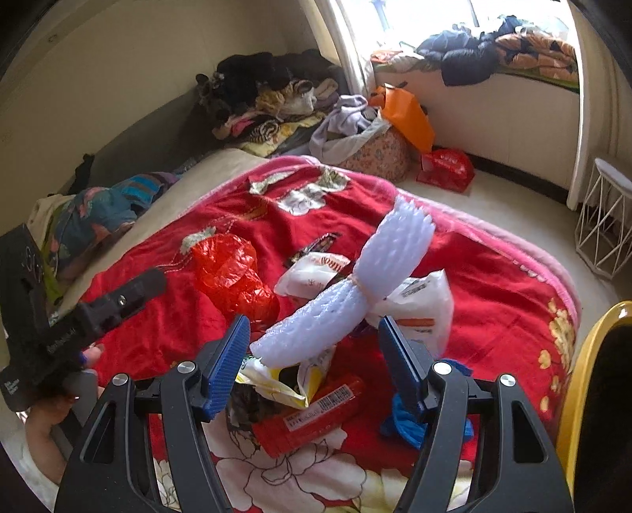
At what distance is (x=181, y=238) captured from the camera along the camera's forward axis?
529 millimetres

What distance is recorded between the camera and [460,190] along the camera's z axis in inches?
44.09

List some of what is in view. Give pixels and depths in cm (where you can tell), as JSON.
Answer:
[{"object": "white foam netting", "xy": [340, 300], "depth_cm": 14.8}, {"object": "yellow bin", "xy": [573, 379]}]

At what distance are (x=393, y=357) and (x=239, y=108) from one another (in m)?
1.650

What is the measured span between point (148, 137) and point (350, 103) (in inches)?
63.11

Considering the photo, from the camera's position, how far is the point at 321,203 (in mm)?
415

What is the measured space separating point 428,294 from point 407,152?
1.398 metres

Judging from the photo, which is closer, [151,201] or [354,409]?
[354,409]

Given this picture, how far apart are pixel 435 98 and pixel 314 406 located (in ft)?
5.326

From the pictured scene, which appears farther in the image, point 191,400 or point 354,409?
point 354,409

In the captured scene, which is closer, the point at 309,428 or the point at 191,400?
the point at 191,400

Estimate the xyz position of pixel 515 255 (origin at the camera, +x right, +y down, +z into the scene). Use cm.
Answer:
(24.1, -0.4, 21.7)

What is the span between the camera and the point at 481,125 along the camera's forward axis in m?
0.980

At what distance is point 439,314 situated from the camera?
15.1cm

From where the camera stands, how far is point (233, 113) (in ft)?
4.272

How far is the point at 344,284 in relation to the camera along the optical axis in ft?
0.510

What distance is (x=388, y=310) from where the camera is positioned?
0.169 meters

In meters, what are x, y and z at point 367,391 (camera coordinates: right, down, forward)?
(0.044, 0.111, 0.178)
